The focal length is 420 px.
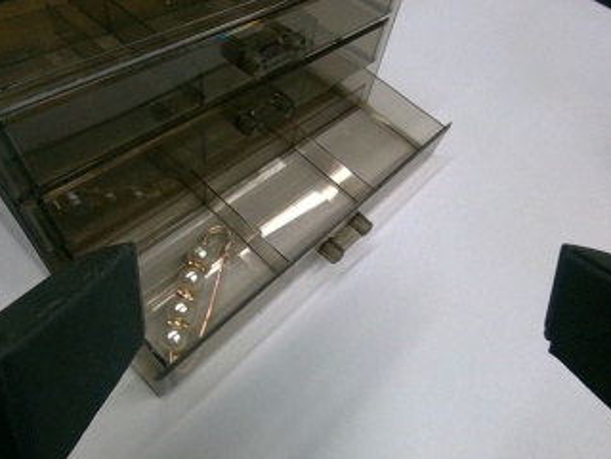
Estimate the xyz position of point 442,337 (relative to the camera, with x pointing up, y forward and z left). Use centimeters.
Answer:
(-5.7, 21.8, -7.2)

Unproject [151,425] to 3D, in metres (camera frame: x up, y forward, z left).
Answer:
(-0.082, 0.173, 0.064)

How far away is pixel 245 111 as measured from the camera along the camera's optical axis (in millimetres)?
205

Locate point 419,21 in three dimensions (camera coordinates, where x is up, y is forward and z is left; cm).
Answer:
(20.2, 40.1, -11.1)

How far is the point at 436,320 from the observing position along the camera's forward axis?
0.223 m

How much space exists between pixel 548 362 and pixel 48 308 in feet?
0.787

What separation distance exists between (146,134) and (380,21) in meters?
0.166

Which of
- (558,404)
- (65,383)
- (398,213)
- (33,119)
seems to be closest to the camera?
(65,383)

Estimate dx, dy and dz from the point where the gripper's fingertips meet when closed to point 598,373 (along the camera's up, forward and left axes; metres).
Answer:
(-0.019, -0.038, -0.044)

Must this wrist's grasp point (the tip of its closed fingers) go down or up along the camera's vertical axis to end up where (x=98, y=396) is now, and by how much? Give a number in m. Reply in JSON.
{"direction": "down", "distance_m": 0.022}

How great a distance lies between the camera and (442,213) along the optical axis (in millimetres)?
268

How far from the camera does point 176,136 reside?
6.97 inches

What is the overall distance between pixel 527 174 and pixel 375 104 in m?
0.125

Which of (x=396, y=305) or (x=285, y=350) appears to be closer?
(x=285, y=350)

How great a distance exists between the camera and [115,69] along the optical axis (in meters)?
0.134

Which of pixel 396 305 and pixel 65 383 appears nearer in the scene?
pixel 65 383

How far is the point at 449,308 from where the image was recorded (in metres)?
0.228

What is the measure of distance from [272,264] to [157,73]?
0.362 feet

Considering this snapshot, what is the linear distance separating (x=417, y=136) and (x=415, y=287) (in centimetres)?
11.5

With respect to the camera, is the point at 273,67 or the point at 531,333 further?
the point at 531,333

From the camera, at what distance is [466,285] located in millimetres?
239

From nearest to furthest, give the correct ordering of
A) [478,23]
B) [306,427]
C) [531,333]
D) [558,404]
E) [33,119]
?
[33,119] → [306,427] → [558,404] → [531,333] → [478,23]

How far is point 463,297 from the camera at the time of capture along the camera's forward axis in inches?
9.22

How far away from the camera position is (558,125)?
0.347 metres

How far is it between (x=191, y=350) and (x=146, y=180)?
76mm

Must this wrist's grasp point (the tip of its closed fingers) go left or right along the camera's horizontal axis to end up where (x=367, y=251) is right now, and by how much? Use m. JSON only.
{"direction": "right", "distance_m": 0.026}

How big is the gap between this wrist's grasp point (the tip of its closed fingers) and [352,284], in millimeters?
116
